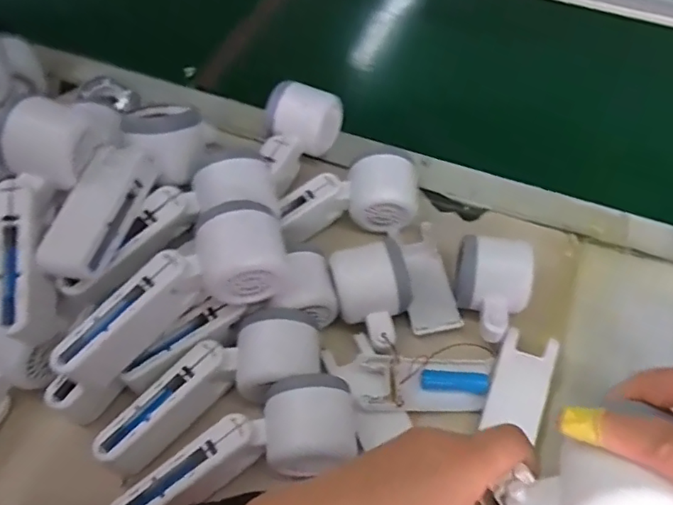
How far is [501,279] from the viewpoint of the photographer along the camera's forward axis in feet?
1.319

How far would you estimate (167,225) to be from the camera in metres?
0.398

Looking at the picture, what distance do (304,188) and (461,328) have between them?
0.556ft

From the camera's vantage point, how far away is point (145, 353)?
15.15 inches

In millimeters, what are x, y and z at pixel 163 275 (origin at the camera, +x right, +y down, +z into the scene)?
(-111, 16, 364)

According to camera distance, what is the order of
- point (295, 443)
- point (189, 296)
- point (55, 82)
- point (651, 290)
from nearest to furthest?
point (295, 443)
point (189, 296)
point (651, 290)
point (55, 82)

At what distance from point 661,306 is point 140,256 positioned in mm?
391

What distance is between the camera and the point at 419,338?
1.390ft

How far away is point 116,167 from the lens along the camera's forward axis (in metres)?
0.383

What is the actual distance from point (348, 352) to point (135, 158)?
0.204 meters

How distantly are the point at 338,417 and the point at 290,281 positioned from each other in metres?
0.098

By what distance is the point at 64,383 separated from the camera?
1.215 feet

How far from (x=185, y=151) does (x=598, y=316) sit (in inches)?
13.45

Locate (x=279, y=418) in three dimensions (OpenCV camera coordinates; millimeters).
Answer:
(-36, 107, 351)

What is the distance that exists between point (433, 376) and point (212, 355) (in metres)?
0.157

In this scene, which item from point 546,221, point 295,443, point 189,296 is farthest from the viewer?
point 546,221

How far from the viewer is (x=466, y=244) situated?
42.4cm

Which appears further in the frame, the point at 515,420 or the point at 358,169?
the point at 358,169

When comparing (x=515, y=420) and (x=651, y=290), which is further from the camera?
(x=651, y=290)

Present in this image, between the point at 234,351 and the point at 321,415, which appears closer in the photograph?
the point at 321,415

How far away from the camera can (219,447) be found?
34.8 centimetres

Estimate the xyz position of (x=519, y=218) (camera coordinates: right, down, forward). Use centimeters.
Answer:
(16.1, -2.9, 48.1)

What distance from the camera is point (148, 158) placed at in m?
0.386
